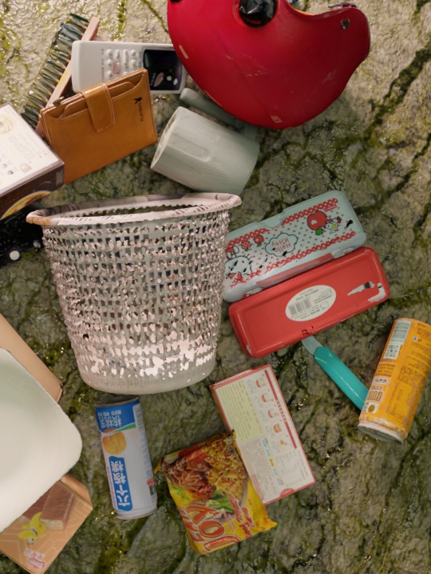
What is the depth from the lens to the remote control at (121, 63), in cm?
84.7
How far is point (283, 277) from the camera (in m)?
0.867
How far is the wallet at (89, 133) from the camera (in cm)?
83.1
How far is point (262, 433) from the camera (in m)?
0.874
